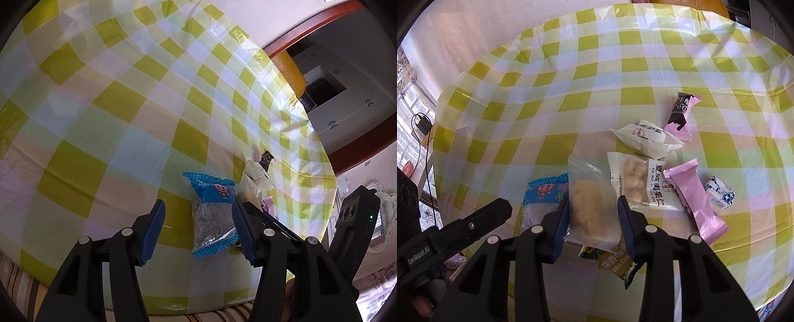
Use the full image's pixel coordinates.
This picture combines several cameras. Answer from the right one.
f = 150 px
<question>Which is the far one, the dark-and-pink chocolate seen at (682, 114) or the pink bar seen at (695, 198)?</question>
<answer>The dark-and-pink chocolate is farther.</answer>
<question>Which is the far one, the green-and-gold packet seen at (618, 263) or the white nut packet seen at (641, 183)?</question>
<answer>The white nut packet is farther.</answer>
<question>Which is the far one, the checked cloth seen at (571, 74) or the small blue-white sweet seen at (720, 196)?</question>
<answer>The checked cloth is farther.</answer>
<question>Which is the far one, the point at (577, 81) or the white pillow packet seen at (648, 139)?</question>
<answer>The point at (577, 81) is farther.</answer>
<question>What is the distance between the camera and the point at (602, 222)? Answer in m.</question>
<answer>Maybe 0.107 meters.</answer>
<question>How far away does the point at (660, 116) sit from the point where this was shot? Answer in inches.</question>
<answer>It's 7.8 inches away.</answer>
